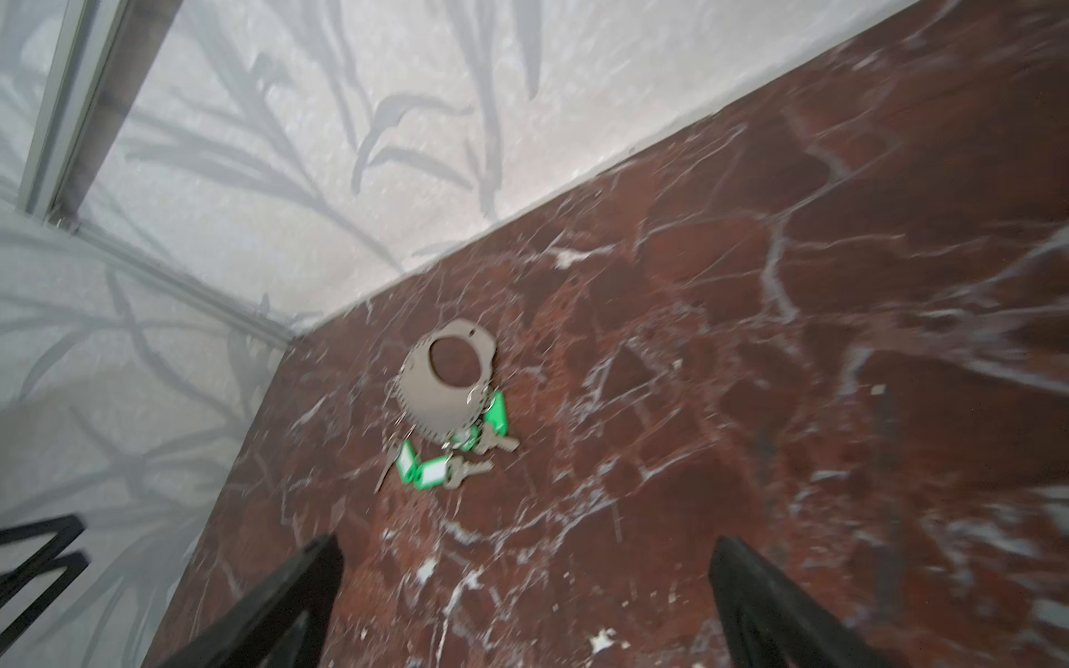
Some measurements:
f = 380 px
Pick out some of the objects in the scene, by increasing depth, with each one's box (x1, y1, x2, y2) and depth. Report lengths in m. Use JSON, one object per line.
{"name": "key with green cover", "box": [484, 390, 508, 436], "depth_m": 0.341}
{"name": "key with green cover", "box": [450, 424, 481, 451], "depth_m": 0.341}
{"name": "key with green cover", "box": [413, 455, 453, 490], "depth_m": 0.356}
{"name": "key with green cover", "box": [396, 440, 420, 484], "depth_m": 0.383}

